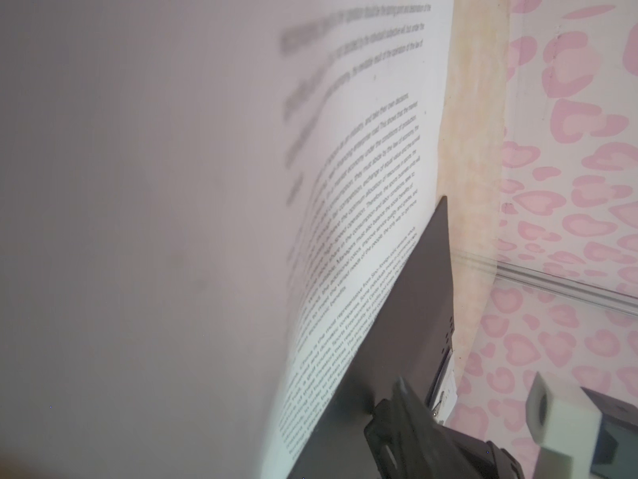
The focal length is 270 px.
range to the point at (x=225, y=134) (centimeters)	7.2
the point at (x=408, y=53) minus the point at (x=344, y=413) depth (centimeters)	-3.4
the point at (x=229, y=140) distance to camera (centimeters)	7.3
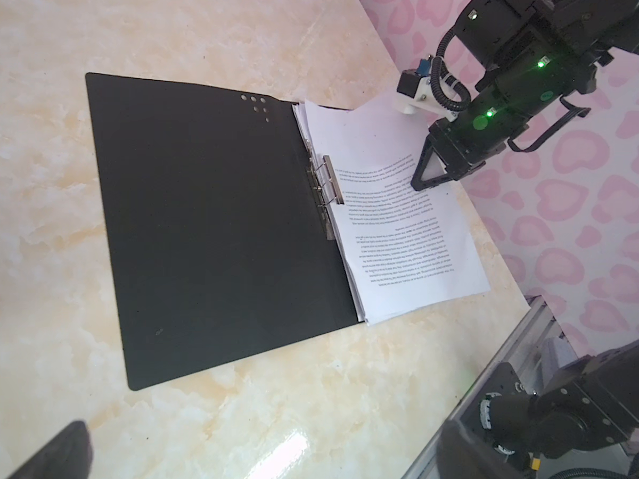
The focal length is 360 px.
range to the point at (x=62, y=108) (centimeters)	31.6
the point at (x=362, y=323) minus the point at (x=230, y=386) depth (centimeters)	13.0
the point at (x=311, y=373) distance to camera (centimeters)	39.0
